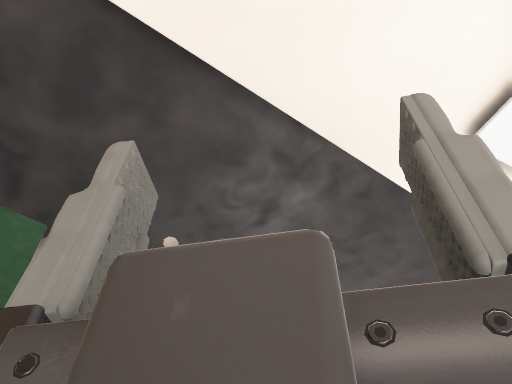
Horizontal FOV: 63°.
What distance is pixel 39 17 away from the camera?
24.9 centimetres

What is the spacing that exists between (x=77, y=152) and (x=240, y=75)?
139 millimetres

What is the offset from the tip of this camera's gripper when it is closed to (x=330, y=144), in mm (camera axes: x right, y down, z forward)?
(48, -18, 142)

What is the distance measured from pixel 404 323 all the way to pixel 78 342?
0.06m

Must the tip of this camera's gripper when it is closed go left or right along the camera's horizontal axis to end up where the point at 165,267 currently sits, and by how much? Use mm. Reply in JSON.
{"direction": "left", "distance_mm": 16}

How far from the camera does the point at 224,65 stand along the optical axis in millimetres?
248

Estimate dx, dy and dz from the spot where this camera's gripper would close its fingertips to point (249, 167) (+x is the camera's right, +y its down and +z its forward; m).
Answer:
(-0.009, -0.003, 0.155)

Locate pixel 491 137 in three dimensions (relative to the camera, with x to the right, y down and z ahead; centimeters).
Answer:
(14.6, -3.4, 26.1)

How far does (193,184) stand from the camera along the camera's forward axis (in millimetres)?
324

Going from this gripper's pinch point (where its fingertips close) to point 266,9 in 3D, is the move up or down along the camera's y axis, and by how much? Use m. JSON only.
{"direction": "up", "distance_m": 0.084}

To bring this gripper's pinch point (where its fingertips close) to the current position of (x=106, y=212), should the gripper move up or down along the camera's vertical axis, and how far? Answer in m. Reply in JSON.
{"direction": "down", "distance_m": 0.021}

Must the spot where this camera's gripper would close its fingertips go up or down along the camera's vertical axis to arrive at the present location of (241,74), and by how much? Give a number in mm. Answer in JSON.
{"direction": "up", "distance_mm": 55}

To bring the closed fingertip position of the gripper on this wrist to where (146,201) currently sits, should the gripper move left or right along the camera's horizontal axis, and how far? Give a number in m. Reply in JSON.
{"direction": "left", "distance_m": 0.045}

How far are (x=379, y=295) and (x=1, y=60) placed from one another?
11.18 inches

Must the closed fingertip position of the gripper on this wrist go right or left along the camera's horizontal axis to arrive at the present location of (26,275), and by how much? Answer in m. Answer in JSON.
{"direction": "left", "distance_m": 0.063}

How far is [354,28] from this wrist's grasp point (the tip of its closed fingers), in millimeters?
118

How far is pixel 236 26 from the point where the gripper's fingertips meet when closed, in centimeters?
10.9

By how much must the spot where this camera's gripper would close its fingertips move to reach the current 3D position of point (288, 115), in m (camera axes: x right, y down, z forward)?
(0.017, -0.036, 0.128)

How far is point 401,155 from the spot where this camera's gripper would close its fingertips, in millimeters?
48

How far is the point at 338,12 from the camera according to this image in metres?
0.23
